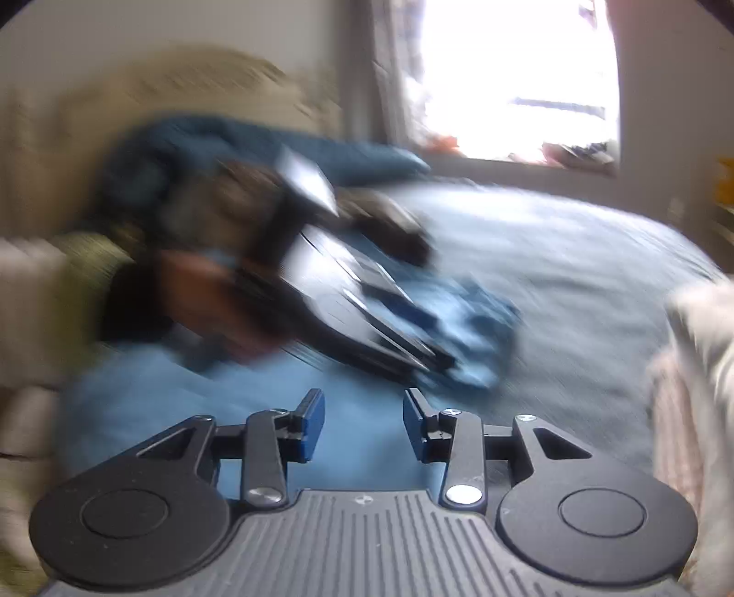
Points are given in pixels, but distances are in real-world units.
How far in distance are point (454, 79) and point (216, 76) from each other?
185.4 centimetres

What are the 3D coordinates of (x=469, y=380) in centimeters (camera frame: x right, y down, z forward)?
(8.4, 5.2, 26.7)

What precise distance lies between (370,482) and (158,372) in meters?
0.258

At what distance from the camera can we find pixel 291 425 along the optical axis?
96mm

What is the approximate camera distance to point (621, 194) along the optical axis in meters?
1.488

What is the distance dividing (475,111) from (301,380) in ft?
9.039

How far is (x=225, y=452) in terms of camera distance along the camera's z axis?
0.259 feet

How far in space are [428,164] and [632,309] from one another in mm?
2093

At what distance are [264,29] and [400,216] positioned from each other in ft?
5.370

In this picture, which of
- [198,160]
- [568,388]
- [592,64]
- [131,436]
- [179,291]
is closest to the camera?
[179,291]

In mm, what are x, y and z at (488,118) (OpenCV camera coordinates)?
(979, -1568, 2263)

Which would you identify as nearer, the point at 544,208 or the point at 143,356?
the point at 143,356

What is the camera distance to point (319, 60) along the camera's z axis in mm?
1702

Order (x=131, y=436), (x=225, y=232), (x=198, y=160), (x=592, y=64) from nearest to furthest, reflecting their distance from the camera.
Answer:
(x=131, y=436) < (x=225, y=232) < (x=198, y=160) < (x=592, y=64)

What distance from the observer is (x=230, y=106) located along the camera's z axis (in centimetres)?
134.0

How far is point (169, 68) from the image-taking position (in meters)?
1.021

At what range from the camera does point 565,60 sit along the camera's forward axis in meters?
1.704

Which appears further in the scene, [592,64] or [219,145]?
[592,64]

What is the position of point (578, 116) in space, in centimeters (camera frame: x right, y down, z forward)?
(162.4, -152.1, 190.3)

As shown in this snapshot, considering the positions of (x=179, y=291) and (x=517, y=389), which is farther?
(x=517, y=389)

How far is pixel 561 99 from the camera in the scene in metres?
1.913

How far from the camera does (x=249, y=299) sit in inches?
7.51

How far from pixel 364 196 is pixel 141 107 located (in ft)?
3.686
